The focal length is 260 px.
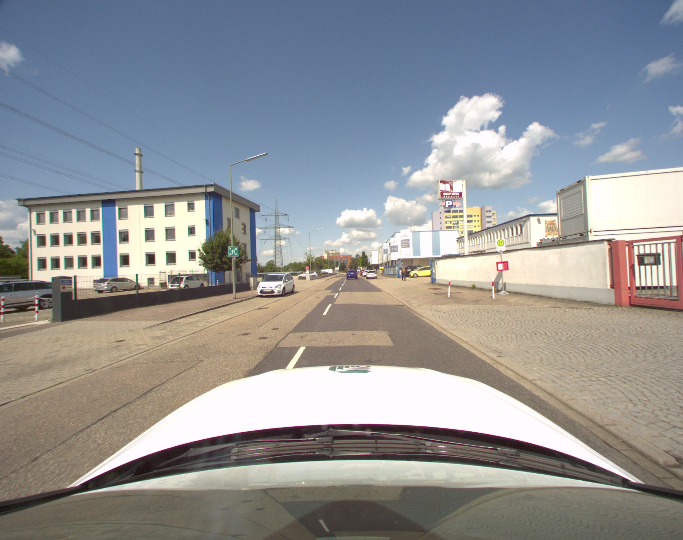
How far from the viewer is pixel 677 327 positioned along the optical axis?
5.53m

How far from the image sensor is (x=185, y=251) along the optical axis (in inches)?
1245

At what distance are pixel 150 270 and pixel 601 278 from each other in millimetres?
40641

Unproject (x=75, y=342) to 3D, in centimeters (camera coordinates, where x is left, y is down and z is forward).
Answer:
(712, 192, 673)

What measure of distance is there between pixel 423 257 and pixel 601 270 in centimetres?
5733

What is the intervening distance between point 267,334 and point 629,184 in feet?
58.6

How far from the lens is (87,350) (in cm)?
601

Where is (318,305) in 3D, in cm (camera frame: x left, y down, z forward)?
(131, 172, 1198)

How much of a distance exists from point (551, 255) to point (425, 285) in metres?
10.8

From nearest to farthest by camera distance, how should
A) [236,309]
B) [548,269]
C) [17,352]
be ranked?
[17,352] → [548,269] → [236,309]

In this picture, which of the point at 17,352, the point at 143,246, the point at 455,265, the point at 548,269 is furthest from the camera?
the point at 143,246

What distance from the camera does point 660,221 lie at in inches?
481

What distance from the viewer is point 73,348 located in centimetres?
620

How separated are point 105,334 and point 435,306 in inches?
441

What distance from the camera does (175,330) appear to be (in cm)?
808

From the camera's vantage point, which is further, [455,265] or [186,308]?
[455,265]

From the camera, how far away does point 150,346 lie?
244 inches

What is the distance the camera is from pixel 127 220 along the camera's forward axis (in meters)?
32.6

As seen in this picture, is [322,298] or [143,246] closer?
[322,298]

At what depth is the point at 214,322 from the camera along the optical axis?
940cm

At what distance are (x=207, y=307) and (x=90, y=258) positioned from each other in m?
33.6

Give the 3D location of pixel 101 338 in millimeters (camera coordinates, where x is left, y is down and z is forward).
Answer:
(6818, 1912, 7106)

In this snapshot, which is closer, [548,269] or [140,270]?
[548,269]
